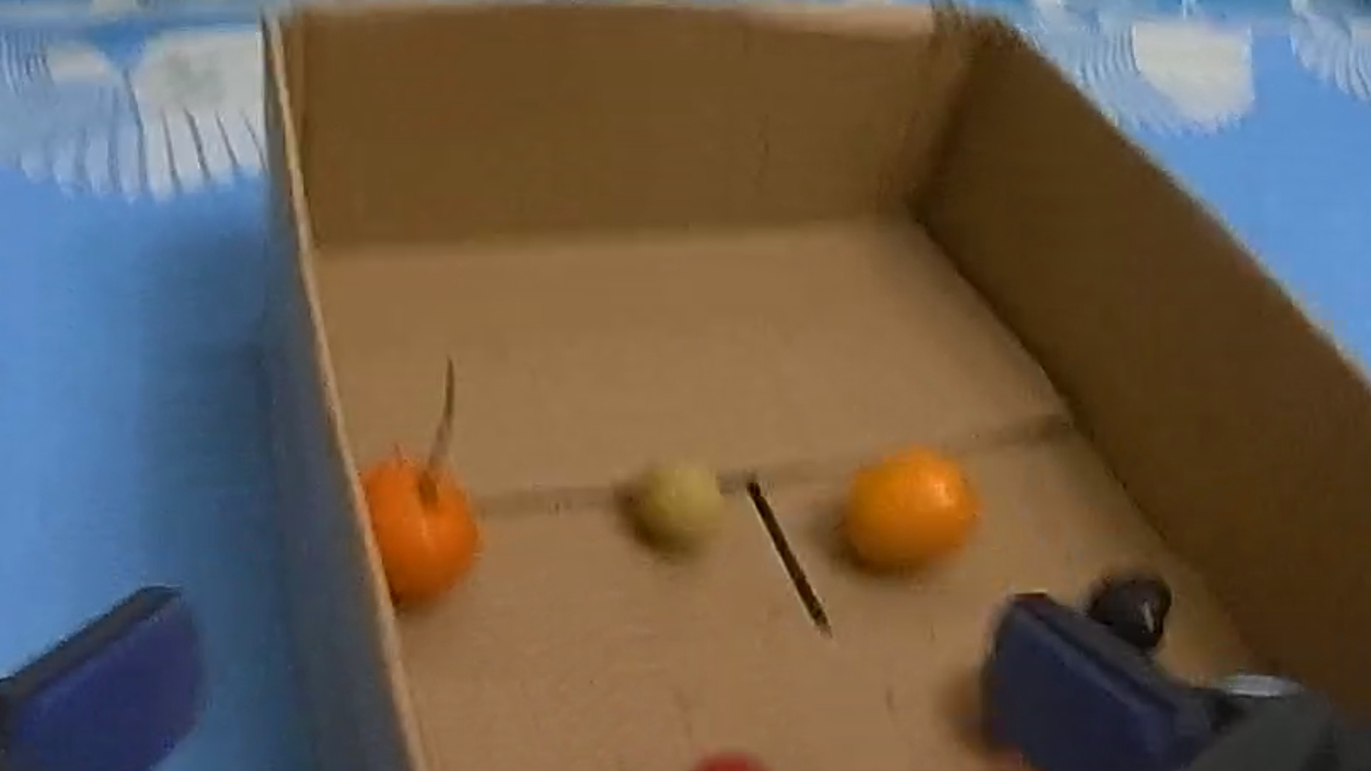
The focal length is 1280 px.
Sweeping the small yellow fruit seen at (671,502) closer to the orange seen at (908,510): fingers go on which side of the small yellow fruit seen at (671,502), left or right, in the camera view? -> Left
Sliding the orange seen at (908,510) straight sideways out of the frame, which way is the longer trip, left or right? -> Left
